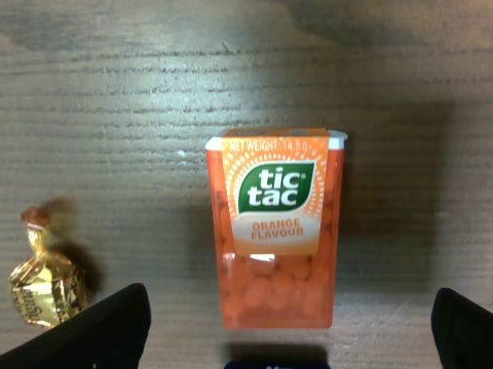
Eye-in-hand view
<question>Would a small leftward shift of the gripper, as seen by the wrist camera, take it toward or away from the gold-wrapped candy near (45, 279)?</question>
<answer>toward</answer>
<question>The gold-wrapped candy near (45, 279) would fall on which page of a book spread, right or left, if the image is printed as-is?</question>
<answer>left</answer>
